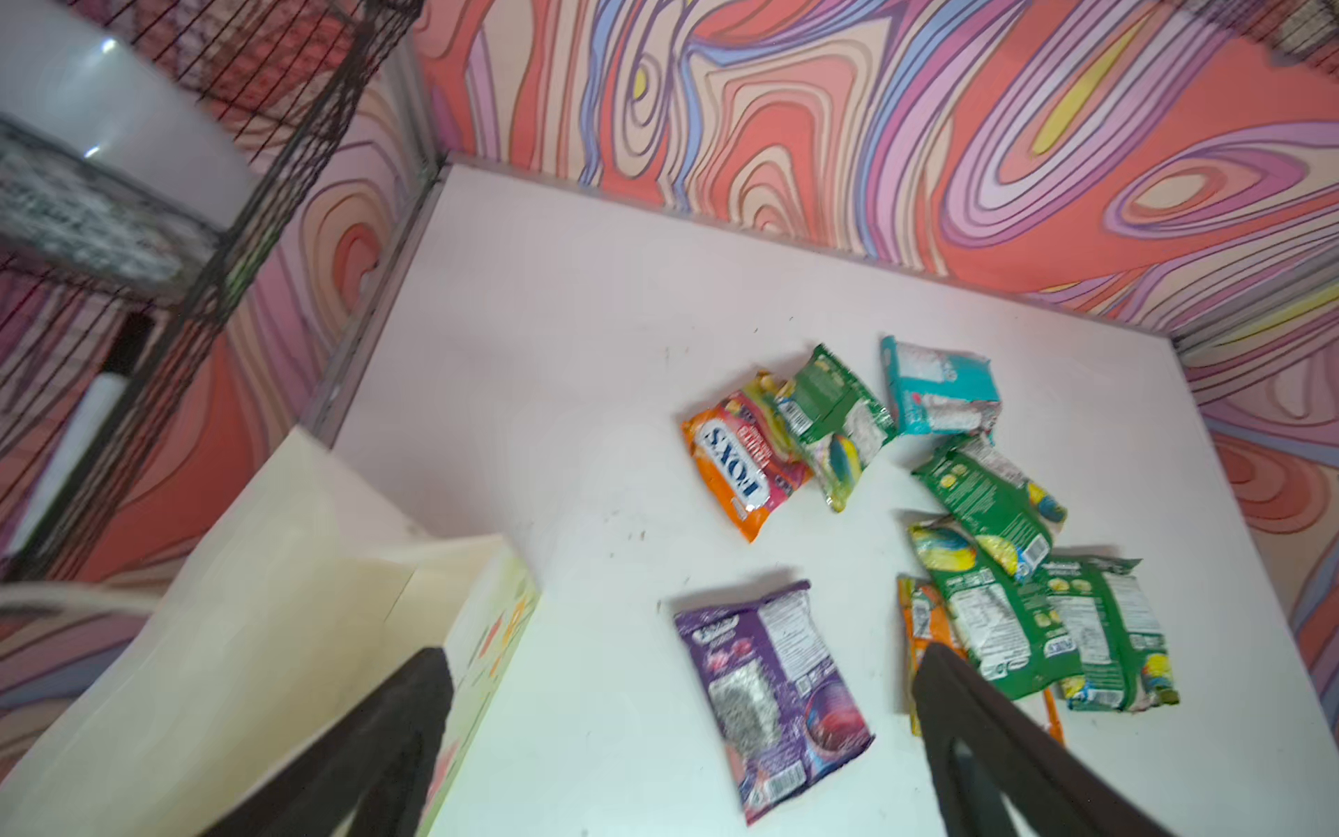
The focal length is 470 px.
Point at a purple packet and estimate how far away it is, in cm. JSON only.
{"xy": [792, 727], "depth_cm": 39.7}
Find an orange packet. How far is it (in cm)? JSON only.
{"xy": [736, 437], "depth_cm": 48.8}
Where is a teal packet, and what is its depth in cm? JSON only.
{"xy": [941, 385], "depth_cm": 57.9}
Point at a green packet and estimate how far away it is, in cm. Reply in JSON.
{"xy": [1006, 510], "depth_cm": 50.3}
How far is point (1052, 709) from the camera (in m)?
0.443
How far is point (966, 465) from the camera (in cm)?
53.3
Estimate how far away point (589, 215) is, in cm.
62.1
